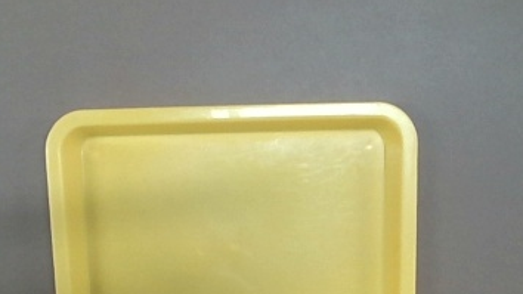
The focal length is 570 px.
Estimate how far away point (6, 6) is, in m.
0.518
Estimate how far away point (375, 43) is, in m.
0.520
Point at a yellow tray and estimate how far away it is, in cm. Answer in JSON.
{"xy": [70, 253], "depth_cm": 52.5}
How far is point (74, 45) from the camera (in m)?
0.522
